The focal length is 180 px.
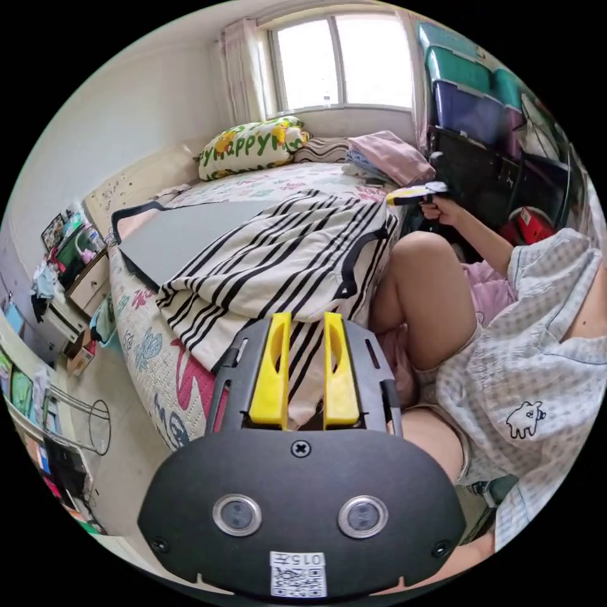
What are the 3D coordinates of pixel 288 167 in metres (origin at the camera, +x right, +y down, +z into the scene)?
(-0.139, -1.058, 1.080)

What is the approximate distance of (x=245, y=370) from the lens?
77 mm

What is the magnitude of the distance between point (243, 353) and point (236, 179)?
4.851ft

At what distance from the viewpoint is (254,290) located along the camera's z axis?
0.752 ft

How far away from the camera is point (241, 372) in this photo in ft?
0.250

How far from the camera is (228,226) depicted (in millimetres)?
435

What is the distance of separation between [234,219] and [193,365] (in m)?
0.425

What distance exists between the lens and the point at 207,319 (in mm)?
240

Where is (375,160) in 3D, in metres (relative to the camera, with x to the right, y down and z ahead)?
(0.314, -0.676, 0.605)

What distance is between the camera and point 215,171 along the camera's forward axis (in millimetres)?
1259

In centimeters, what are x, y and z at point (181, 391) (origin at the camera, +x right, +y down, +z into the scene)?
(-17.0, 11.2, 18.8)

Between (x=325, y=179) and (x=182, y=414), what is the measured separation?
0.952 metres

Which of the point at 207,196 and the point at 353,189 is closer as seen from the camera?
the point at 353,189

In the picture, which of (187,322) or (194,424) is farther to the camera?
(187,322)

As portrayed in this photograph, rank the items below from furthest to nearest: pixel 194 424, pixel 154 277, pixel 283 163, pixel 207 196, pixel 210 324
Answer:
pixel 283 163, pixel 207 196, pixel 154 277, pixel 210 324, pixel 194 424

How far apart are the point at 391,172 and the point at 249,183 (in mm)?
759

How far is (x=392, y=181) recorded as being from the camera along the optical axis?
2.088 ft

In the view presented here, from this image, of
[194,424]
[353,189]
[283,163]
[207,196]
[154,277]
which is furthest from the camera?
[283,163]

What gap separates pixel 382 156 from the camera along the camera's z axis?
1.900 feet

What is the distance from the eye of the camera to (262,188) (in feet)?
2.334

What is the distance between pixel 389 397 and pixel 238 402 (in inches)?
2.50

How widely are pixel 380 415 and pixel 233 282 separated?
23.4 centimetres

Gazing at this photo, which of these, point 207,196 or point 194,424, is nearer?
point 194,424
